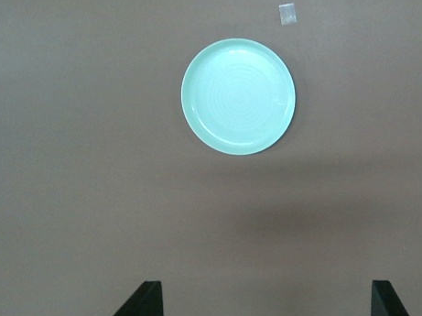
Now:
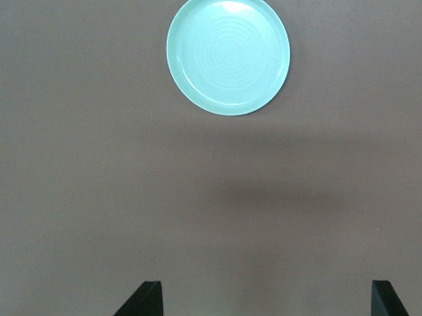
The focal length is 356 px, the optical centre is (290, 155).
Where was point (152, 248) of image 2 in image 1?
[187, 290]
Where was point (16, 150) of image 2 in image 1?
[57, 210]
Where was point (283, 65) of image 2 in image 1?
[290, 100]
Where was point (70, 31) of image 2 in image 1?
[96, 97]
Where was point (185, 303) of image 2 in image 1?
out of view
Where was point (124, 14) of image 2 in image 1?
[141, 75]
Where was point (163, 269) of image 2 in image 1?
[199, 310]
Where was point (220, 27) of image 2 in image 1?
[227, 75]
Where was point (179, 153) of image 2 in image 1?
[204, 195]
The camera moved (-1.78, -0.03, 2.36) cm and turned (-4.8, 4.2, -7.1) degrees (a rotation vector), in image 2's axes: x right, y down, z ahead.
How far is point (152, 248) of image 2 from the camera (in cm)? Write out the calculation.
Match in image 1: (187, 290)
Lens distortion: small
Without the rotation = (187, 290) rotated by (4.8, -4.2, 7.1) degrees = (147, 245)
Parallax in x = 147 - 152 = -5 px, too small to triangulate
Depth by eye ≈ 63.9 cm
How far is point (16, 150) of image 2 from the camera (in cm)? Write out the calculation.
Match in image 1: (57, 210)
Lens distortion: small
Without the rotation = (57, 210) rotated by (4.8, -4.2, 7.1) degrees = (16, 150)
Parallax in x = 16 - 16 = 0 px, too small to triangulate
Depth by eye ≈ 58.8 cm
